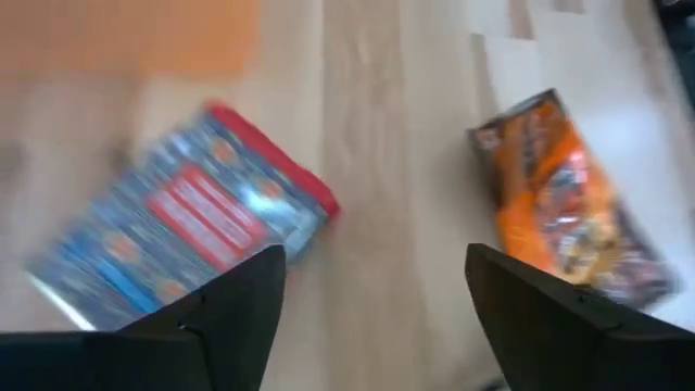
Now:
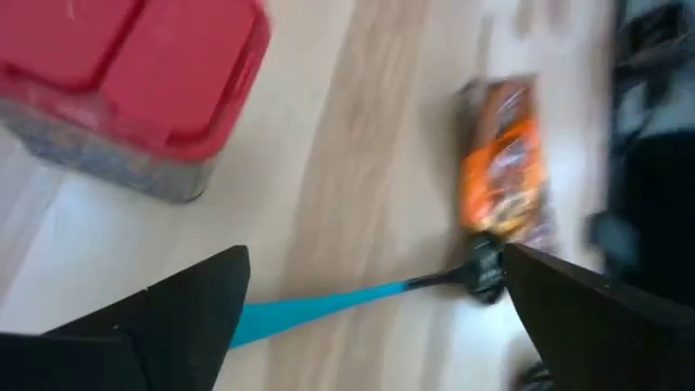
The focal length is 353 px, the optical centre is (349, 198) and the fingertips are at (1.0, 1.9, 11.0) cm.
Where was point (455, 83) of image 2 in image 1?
[463, 130]
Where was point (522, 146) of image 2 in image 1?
[568, 171]
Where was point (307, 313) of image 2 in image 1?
out of view
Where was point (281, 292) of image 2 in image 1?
out of view
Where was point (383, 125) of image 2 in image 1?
[393, 216]
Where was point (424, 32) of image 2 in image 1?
[406, 89]
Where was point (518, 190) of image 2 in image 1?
[581, 222]
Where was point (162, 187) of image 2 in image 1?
out of view
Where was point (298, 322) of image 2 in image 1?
out of view
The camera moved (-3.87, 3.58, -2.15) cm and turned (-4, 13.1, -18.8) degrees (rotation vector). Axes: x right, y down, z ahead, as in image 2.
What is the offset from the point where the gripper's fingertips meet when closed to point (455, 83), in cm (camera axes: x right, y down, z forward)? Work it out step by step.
In image 1: (463, 130)
Lens distortion: small
Corrected for the turn = (463, 130) rotated by (4, -13.1, 18.8) degrees = (400, 135)
Disparity in x = 400 - 455 = -55 px
Pixels from centre = 400 - 349 = 51 px
Depth = (focal length * move right - pixels from centre * move ahead) / disparity = (353 * (-3.87) - 51 * (-2.15)) / (-55) = (-1366.11 - (-109.65)) / (-55) = -1256.46 / (-55) = 22.8 cm
Right of the camera = (x - centre x) * depth / focal length = (455 - 349) * 22.8 / 353 = 6.8 cm
Down from the camera = (y - centre y) * depth / focal length = (83 - 198) * 22.8 / 353 = -7.4 cm
Offset = (right, down, depth) - fingertips = (6.8, -7.4, 22.8) - (1.0, 1.9, 11.0) = (5.8, -9.3, 11.8) cm
If I closed now, would that point be between the fingertips? no
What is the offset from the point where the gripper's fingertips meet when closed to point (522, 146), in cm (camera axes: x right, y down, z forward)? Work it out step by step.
In image 1: (568, 171)
Lens distortion: small
Corrected for the turn = (568, 171) rotated by (4, -13.1, 18.8) degrees = (471, 203)
Disparity in y = 203 - 146 = 57 px
Pixels from centre = 203 - 198 = 5 px
Depth = (focal length * move down - pixels from centre * move ahead) / disparity = (353 * 3.58 - 5 * (-2.15)) / 57 = (1263.74 - (-10.75)) / 57 = 1274.49 / 57 = 22.4 cm
Right of the camera = (x - centre x) * depth / focal length = (522 - 349) * 22.4 / 353 = 11.0 cm
Down from the camera = (y - centre y) * depth / focal length = (146 - 198) * 22.4 / 353 = -3.3 cm
Offset = (right, down, depth) - fingertips = (11.0, -3.3, 22.4) - (1.0, 1.9, 11.0) = (10.0, -5.2, 11.4) cm
If I closed now, would that point be between the fingertips? no
